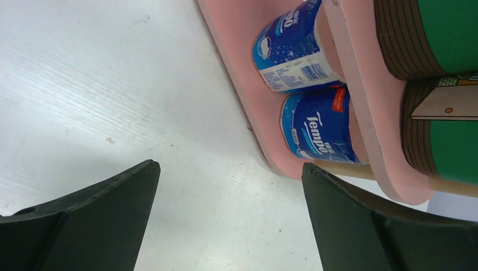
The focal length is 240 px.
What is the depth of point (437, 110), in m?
0.211
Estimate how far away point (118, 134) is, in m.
0.280
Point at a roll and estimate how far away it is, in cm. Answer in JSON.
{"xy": [440, 99], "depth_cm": 21.1}
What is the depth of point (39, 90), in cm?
24.0
